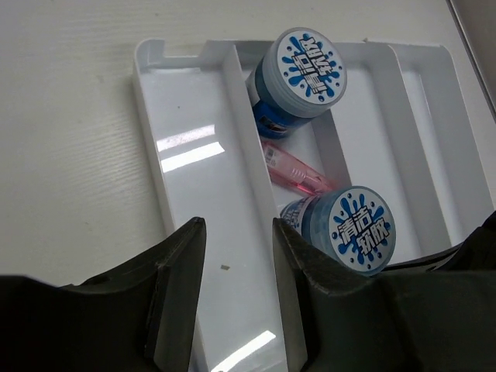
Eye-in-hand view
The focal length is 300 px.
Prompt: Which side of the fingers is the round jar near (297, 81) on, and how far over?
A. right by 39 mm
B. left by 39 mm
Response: A

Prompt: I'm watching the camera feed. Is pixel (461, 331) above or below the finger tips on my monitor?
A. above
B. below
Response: B

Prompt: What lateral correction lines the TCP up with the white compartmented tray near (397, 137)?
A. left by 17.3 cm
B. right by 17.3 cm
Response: B

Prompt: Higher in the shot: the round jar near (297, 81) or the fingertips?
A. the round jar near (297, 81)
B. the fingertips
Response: A

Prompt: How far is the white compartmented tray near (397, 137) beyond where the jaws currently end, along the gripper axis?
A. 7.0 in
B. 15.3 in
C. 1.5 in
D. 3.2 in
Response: A

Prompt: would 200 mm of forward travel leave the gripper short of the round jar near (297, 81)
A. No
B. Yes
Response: A

